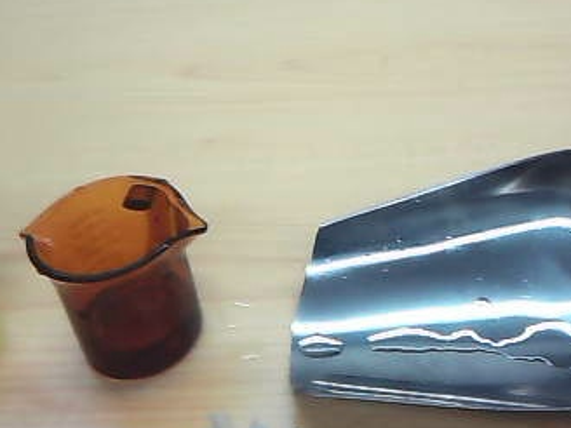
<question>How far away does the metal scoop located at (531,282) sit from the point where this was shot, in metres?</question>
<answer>It's roughly 0.305 metres from the lens.</answer>
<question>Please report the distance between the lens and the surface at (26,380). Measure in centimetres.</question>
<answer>The camera is 33.1 centimetres from the surface at (26,380).</answer>
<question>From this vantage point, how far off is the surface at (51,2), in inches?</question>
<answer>I'd estimate 24.4 inches.</answer>
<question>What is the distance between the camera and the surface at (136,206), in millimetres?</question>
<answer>I'd estimate 328 millimetres.</answer>
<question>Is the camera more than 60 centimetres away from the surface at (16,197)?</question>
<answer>No.</answer>
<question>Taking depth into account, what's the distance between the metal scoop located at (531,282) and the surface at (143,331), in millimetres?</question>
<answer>roughly 149 millimetres</answer>
